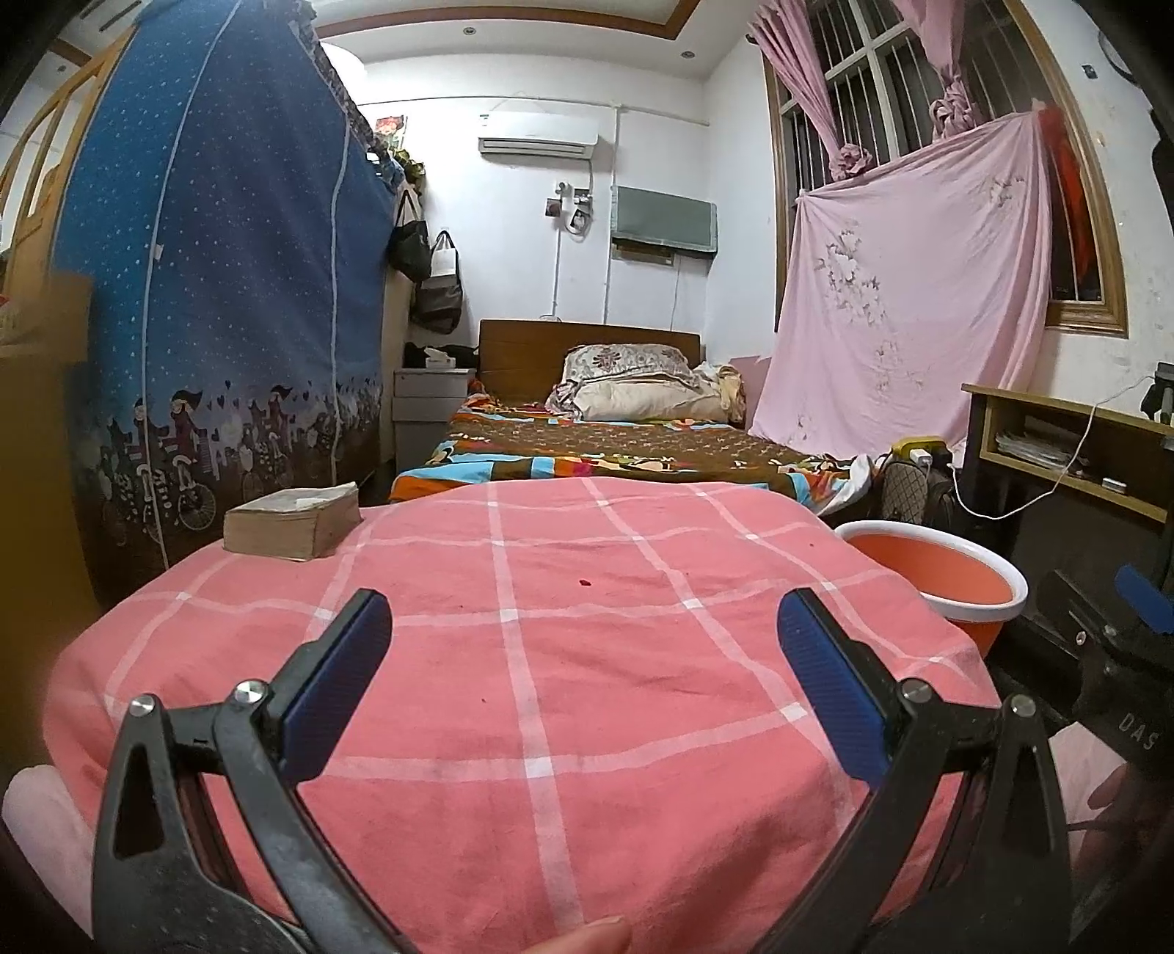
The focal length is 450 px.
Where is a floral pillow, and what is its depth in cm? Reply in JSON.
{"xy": [628, 365], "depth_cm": 239.6}
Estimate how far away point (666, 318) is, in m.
2.871
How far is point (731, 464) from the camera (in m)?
1.345
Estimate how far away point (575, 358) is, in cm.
252.7
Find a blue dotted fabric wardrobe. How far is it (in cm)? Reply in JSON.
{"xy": [221, 294], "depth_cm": 64.3}
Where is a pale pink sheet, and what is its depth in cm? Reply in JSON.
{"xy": [910, 294], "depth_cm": 116.9}
